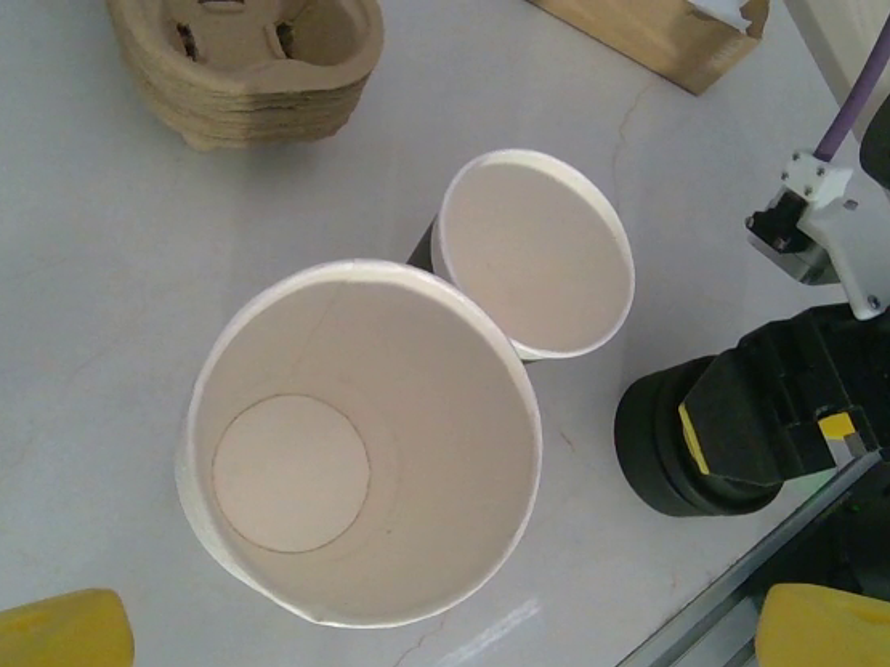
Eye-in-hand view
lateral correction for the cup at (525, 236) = right
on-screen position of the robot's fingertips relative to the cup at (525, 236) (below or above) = below
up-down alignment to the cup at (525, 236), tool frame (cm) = up by 1.7
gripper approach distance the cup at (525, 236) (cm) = 18.1
